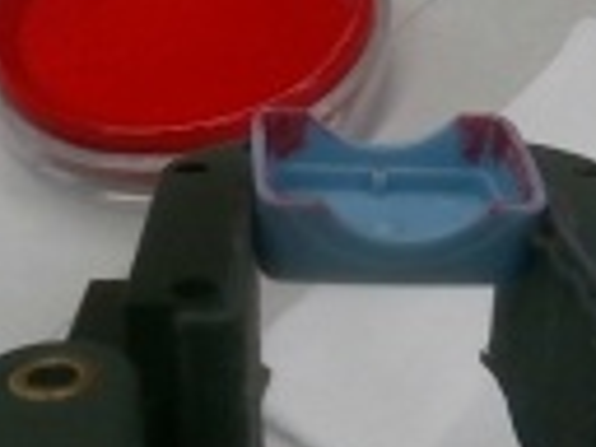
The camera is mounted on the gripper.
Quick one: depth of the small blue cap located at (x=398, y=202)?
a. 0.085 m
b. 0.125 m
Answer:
a
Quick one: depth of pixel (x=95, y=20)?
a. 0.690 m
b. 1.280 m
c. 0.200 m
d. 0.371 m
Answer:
c
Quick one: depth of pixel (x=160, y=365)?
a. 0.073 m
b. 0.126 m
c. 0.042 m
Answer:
a
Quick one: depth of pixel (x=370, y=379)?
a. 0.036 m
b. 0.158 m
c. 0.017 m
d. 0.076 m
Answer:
b
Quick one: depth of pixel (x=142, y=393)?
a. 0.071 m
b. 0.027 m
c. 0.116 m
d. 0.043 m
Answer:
a
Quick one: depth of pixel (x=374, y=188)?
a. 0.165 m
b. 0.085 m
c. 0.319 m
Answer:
b
